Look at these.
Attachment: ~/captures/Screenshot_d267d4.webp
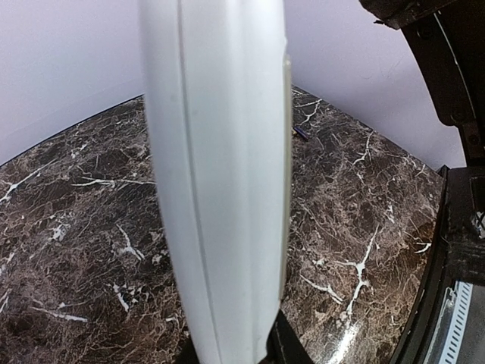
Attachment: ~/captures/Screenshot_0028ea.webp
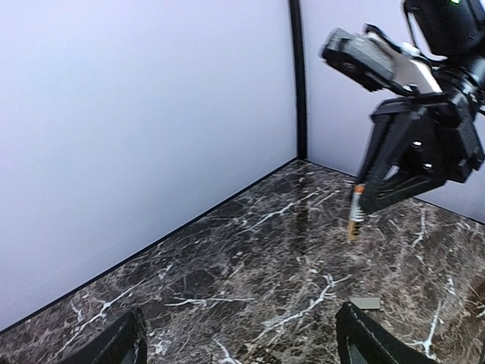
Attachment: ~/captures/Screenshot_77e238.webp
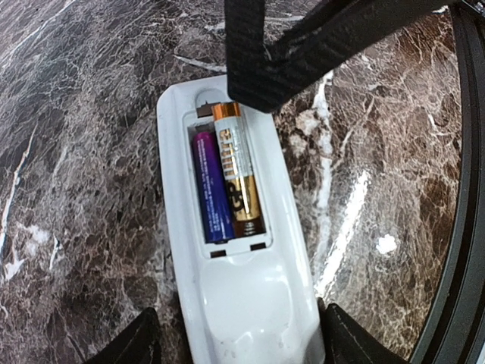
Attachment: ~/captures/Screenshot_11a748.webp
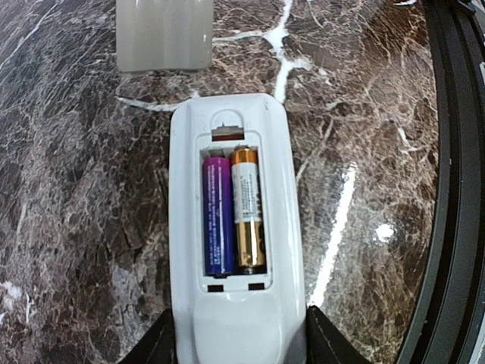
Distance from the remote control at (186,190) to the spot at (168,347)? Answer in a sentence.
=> The Euclidean distance from the spot at (168,347) to the remote control at (186,190) measures 5.7 centimetres.
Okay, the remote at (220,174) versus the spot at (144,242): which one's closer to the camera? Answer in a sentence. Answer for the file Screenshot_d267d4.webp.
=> The nearer to the camera, of the remote at (220,174) and the spot at (144,242), is the remote at (220,174).
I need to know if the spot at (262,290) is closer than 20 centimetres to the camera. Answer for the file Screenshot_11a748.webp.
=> Yep.
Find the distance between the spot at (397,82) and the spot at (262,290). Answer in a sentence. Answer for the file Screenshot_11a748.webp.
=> Going straight from the spot at (397,82) to the spot at (262,290) covers 14.1 centimetres.
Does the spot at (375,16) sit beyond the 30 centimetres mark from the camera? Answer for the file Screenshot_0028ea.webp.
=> Yep.
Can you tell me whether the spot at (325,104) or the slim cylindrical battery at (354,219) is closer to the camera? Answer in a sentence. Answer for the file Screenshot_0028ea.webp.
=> In the comparison between the spot at (325,104) and the slim cylindrical battery at (354,219), the closer to the camera is the slim cylindrical battery at (354,219).
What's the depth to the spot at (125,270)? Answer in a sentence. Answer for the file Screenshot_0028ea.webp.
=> From the lens, the spot at (125,270) is about 53.4 centimetres away.
